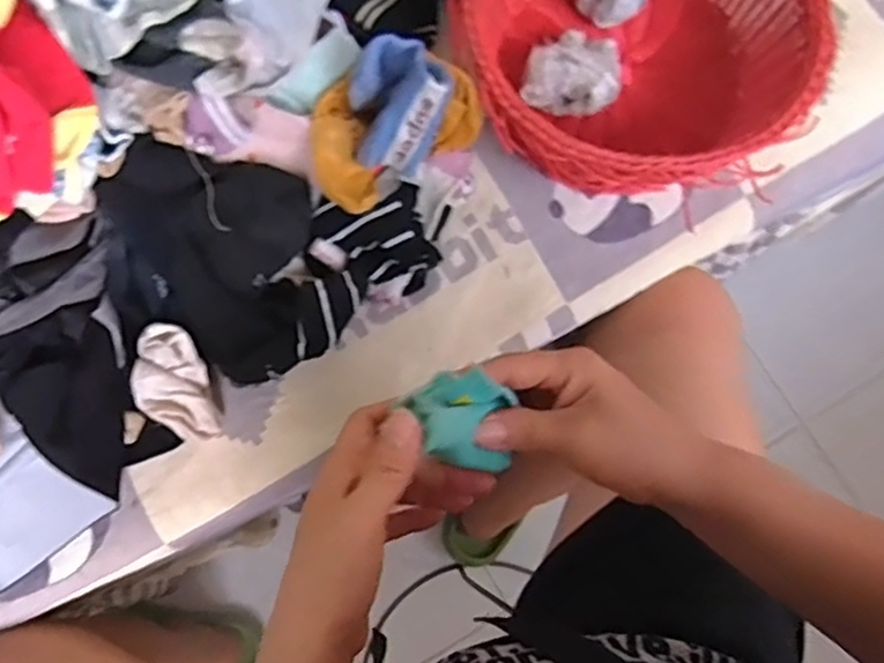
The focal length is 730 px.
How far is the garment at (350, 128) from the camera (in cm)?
53.7
